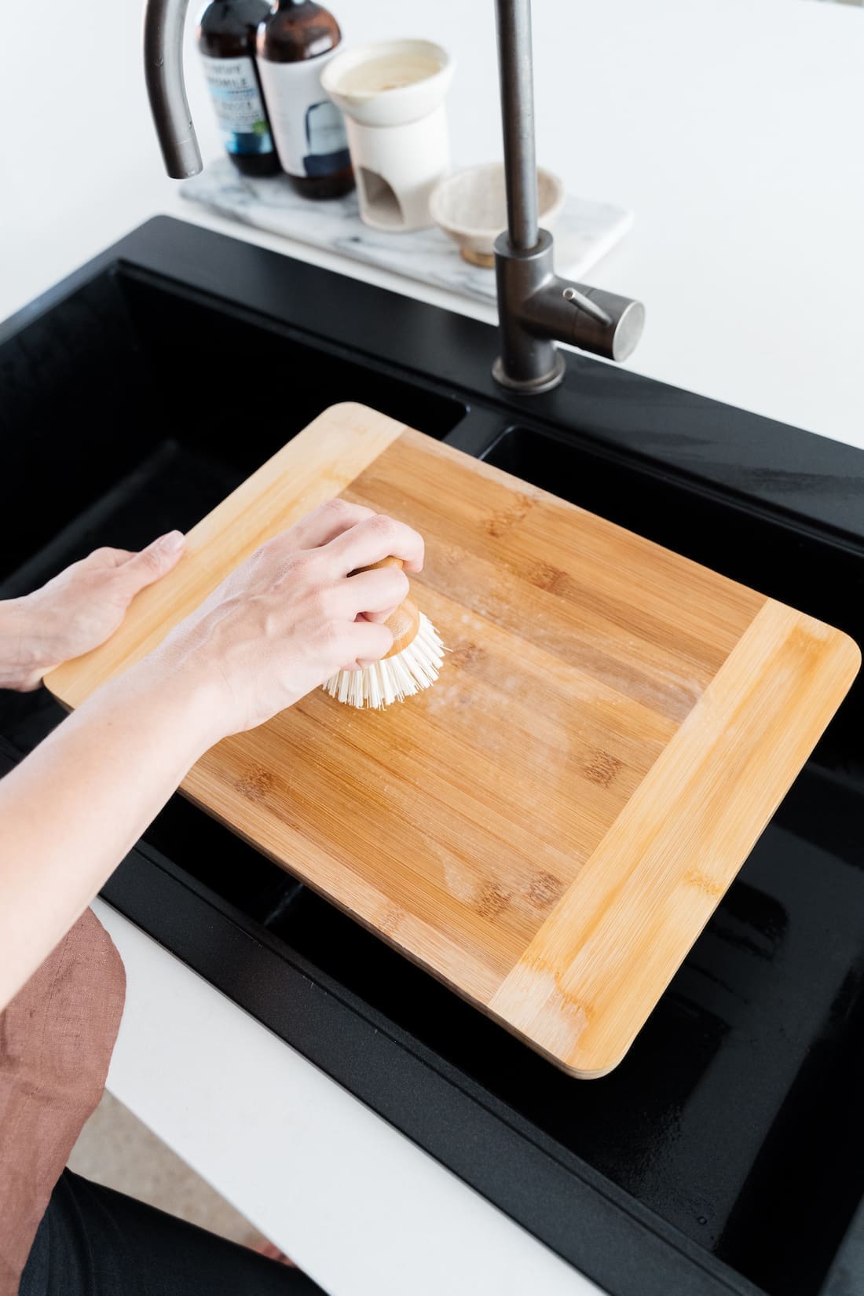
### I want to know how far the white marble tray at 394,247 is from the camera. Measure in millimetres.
About 1278 millimetres

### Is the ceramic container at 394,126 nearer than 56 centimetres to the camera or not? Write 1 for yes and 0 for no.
0

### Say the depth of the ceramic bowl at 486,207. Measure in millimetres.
About 1254 millimetres

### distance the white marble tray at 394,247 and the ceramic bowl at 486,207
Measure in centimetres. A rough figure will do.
About 8 centimetres

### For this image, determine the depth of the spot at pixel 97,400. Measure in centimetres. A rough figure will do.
About 133 centimetres

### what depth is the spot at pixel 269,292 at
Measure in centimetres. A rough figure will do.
About 126 centimetres

